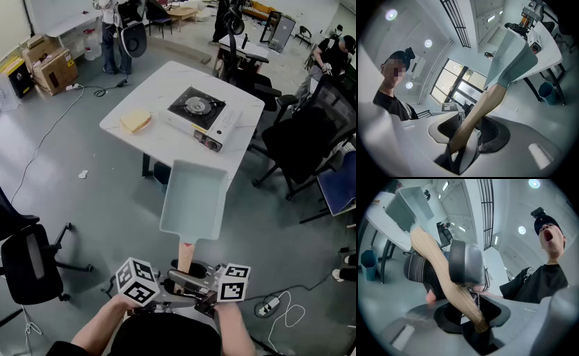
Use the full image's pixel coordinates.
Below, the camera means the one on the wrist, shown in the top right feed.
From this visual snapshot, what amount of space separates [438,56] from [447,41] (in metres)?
1.423

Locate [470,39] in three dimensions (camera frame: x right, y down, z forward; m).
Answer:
(0.045, -2.557, 2.205)

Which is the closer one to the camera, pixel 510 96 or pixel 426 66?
pixel 510 96

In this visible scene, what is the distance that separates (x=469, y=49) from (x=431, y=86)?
13.746 feet

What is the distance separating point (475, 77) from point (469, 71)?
22.70 inches

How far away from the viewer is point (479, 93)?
332.4 cm

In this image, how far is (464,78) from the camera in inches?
140.93

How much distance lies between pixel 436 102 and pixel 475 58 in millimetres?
4320

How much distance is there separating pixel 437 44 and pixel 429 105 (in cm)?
492.2

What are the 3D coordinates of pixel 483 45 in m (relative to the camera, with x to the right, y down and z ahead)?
(1.021, -2.968, 3.068)

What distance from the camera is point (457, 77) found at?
3.606 metres

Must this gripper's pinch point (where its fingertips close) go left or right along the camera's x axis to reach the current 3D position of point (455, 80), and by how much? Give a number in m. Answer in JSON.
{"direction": "left", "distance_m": 0.968}

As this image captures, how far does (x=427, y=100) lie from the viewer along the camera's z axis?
3774mm

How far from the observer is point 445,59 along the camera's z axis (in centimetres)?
368.0

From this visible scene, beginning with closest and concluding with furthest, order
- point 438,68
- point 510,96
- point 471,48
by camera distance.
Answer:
point 510,96 → point 471,48 → point 438,68

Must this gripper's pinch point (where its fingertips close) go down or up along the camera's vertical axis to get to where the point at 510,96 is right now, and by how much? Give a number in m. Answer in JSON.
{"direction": "down", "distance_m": 0.252}

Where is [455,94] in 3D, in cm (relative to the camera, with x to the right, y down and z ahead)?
(-100.4, 48.9, 364.1)

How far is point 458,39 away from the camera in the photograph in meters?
2.848

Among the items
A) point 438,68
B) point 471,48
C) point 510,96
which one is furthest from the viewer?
point 438,68

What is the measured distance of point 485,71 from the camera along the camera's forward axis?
3.088m

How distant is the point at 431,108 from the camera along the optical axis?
3.658 metres

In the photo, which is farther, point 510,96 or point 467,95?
point 467,95

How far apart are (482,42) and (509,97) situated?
3991mm

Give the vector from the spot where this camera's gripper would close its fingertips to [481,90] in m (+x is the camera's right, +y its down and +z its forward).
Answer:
(0.824, 0.142, 3.209)

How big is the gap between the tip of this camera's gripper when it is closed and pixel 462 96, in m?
3.495

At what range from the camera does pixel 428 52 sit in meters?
2.773
